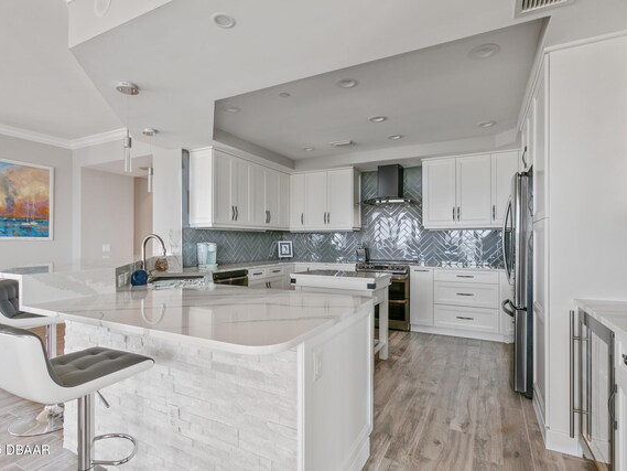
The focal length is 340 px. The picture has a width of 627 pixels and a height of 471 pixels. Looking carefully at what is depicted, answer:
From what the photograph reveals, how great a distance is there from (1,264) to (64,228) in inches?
33.2

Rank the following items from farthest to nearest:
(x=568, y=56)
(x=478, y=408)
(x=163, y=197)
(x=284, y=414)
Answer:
(x=163, y=197)
(x=478, y=408)
(x=568, y=56)
(x=284, y=414)

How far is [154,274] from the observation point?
10.4 ft

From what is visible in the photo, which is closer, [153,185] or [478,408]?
[478,408]

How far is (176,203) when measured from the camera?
4170 millimetres

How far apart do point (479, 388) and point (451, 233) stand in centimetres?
252

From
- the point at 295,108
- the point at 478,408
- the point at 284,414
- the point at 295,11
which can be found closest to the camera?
the point at 284,414

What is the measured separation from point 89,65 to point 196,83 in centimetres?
62

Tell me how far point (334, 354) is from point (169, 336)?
2.37 ft

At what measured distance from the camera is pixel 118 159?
4.61 m

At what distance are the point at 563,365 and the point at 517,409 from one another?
734mm

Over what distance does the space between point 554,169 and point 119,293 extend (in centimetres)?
268

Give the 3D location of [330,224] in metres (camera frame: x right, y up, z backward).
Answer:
(0.26, 0.17, -5.33)

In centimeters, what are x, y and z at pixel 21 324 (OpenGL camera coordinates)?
(-187, -57, -216)

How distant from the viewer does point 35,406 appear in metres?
2.58

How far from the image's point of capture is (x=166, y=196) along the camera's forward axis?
4224 millimetres

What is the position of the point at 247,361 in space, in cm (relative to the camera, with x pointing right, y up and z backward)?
(-28, -53, -142)

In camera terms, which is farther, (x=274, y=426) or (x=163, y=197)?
(x=163, y=197)

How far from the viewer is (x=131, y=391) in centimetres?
176

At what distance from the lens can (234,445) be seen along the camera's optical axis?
1.45 m

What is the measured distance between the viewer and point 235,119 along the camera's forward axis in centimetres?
374

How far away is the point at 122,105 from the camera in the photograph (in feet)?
8.83

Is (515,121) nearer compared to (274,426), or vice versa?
(274,426)
